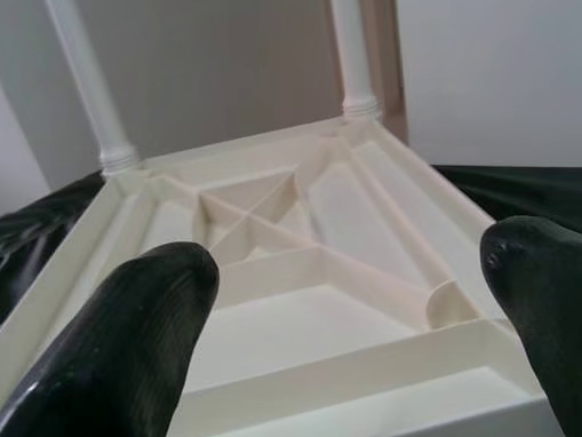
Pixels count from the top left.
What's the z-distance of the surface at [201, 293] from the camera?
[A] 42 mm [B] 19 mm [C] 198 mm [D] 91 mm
[D]
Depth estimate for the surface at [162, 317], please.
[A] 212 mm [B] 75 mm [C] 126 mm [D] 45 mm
[B]
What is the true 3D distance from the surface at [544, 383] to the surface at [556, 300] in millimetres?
18 mm.
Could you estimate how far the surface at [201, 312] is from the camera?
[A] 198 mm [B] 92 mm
[B]
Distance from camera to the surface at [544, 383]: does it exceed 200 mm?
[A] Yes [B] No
[B]
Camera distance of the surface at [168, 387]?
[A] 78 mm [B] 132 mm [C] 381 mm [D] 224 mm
[A]
